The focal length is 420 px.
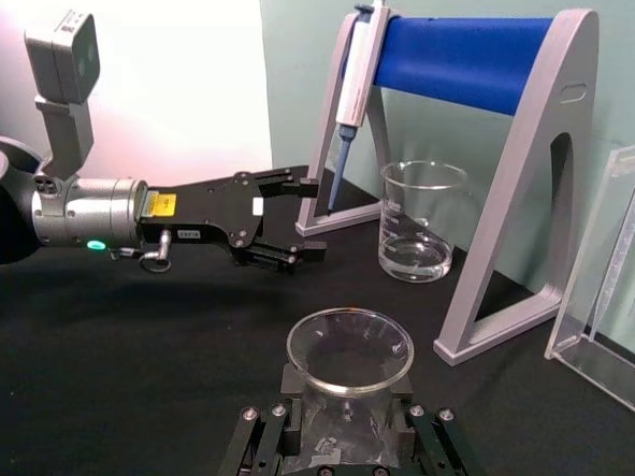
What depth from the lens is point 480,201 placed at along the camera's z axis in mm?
506

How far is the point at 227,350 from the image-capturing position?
1.256ft

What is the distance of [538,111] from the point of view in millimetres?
288

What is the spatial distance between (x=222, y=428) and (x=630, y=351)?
0.36 m

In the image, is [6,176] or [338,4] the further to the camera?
[338,4]

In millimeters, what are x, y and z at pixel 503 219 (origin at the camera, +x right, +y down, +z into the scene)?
(140, -14, 315)

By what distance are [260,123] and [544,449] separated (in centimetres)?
93.3

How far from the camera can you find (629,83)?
334 mm

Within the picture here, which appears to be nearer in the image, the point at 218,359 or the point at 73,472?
the point at 73,472

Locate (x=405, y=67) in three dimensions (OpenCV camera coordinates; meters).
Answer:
(0.087, -0.168, 0.416)

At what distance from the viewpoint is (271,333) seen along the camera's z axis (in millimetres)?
403

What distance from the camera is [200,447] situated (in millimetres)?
296

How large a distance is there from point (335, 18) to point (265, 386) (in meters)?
0.59

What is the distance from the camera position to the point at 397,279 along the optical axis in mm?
484

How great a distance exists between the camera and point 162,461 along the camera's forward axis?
287mm

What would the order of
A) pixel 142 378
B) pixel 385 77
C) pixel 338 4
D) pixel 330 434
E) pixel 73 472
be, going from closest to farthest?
pixel 330 434 → pixel 73 472 → pixel 142 378 → pixel 385 77 → pixel 338 4

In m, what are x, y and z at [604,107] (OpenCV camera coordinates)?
(0.245, -0.111, 0.356)

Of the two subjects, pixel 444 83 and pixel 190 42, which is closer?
pixel 444 83

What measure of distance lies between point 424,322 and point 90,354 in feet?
1.03

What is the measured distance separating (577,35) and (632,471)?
0.29 m

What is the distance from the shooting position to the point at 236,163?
108.4 cm

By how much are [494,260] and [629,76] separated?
184 millimetres

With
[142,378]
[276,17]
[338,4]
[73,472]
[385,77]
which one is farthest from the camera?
[276,17]
